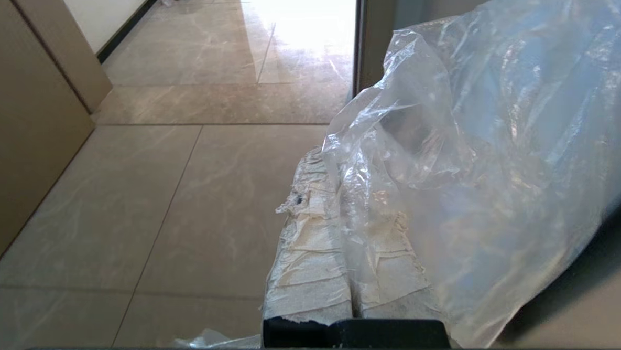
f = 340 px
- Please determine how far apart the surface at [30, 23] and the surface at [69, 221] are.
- 579 mm
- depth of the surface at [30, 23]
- 964 mm from the camera.
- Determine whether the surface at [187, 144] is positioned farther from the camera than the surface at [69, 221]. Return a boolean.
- True
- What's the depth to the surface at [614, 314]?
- 509 mm, roughly.
